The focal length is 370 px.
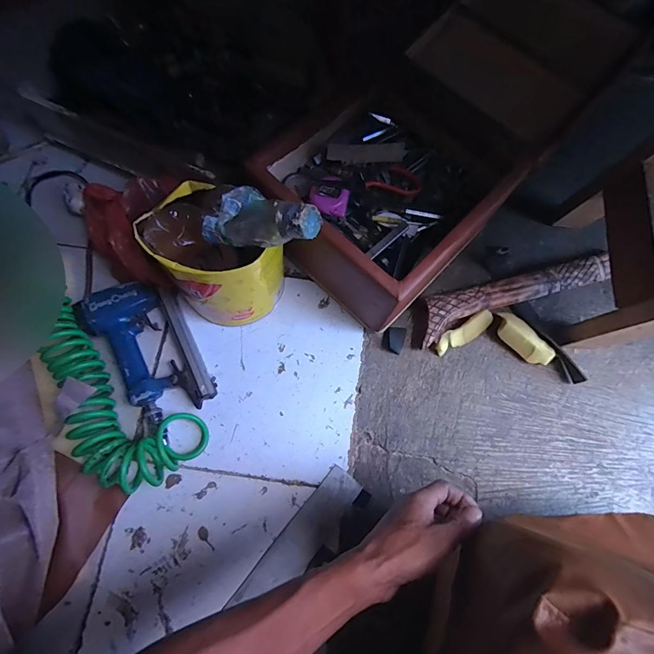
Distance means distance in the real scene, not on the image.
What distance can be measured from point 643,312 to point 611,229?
0.437 ft

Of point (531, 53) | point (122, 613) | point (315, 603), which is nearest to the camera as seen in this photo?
point (315, 603)

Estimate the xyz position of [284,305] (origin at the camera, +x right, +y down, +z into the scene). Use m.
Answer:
(-0.064, -0.033, 0.571)

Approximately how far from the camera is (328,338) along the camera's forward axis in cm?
56.2

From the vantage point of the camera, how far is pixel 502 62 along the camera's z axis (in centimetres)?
54.2

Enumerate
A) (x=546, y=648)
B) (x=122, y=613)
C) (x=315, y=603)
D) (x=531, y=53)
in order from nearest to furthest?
(x=546, y=648), (x=315, y=603), (x=122, y=613), (x=531, y=53)

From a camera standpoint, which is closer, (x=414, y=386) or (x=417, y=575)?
(x=417, y=575)

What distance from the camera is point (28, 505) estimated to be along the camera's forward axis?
1.428 ft

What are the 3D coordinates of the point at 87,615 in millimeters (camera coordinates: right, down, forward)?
(-284, 342, 443)

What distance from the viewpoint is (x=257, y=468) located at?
504 mm

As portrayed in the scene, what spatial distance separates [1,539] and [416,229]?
0.634 metres

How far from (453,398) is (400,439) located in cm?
10.0

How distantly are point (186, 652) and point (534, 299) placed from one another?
60.3 centimetres

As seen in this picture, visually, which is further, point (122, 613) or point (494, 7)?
point (494, 7)

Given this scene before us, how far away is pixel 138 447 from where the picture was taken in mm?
462

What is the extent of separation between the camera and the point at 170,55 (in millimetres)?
567

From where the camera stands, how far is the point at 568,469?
515 millimetres

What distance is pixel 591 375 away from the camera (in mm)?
556

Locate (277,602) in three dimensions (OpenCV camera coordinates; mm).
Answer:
(-41, 227, 306)

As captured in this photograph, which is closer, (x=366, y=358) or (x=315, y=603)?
(x=315, y=603)

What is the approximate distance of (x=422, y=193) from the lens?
0.573 meters

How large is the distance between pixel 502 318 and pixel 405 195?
0.237 metres

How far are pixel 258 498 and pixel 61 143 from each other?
0.647 meters
